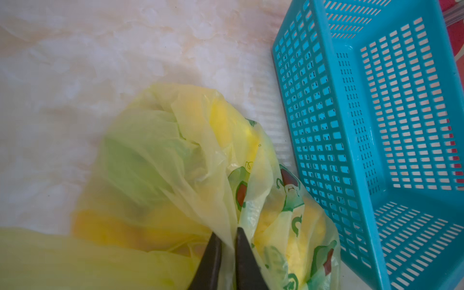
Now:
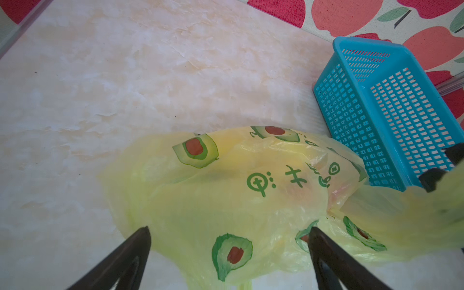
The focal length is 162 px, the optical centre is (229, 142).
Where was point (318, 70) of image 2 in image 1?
[285, 13]
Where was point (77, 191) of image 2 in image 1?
out of view
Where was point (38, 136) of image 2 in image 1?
out of view
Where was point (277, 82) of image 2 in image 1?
[213, 47]
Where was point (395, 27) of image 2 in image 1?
out of view
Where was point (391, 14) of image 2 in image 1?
out of view
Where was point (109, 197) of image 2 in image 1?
out of view
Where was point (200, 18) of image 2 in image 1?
out of view
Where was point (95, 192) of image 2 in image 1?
out of view
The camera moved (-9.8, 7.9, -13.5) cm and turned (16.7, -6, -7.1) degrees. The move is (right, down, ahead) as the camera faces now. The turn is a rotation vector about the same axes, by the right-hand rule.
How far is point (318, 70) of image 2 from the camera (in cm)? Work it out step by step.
Match in image 1: (285, 13)
Lens distortion: small, but non-square pixels can throw off triangulation
Depth: about 43.8 cm
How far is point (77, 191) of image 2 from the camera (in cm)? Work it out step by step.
Match in image 1: out of view, so can't triangulate
Depth: about 20.9 cm
